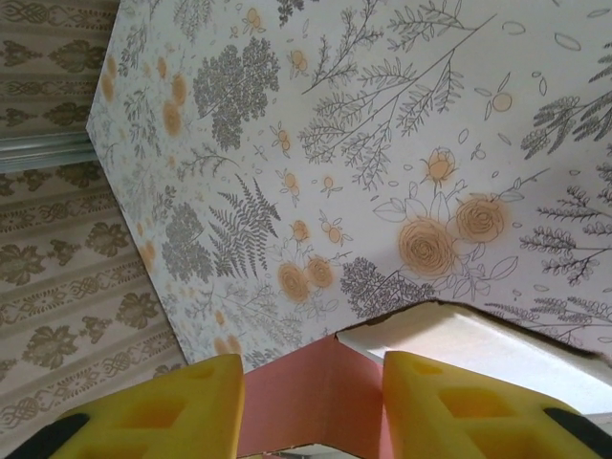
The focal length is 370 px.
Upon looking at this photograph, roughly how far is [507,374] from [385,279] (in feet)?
0.32

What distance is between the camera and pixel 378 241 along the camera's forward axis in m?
0.27

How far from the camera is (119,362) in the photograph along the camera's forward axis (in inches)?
24.64

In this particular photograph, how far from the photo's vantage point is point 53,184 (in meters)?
0.65

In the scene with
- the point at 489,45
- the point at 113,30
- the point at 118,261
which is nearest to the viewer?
the point at 489,45

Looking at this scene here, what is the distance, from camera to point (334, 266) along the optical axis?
31.0 cm

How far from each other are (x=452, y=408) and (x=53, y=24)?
1.901 ft

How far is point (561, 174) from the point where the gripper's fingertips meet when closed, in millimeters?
163

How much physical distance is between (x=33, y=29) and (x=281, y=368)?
539mm

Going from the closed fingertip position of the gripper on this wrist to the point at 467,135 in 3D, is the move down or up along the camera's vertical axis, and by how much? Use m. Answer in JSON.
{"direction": "up", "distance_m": 0.088}

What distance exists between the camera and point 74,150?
2.217 feet

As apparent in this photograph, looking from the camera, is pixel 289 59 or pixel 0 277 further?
pixel 0 277

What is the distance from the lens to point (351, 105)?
254mm

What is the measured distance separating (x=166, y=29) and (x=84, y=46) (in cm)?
20.0

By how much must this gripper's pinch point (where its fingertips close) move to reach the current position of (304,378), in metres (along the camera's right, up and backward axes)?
(-0.002, -0.004, -0.007)

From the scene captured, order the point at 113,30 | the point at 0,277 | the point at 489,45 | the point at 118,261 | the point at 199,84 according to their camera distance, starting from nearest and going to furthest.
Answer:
1. the point at 489,45
2. the point at 199,84
3. the point at 113,30
4. the point at 0,277
5. the point at 118,261

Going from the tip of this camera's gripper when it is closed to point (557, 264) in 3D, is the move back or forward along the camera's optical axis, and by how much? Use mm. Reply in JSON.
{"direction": "forward", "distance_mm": 100}

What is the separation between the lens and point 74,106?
1.986ft

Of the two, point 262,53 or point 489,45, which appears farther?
point 262,53

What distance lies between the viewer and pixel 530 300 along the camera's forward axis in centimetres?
20.8

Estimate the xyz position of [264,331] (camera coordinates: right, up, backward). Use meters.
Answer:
(-0.049, -0.114, -0.415)

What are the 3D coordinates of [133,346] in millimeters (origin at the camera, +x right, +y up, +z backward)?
(-306, -205, -647)

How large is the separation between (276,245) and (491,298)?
0.20m

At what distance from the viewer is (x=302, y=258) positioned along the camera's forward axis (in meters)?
0.34

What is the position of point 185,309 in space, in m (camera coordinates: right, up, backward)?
(-0.183, -0.119, -0.555)

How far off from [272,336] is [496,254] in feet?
0.86

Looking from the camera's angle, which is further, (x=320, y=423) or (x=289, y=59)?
(x=289, y=59)
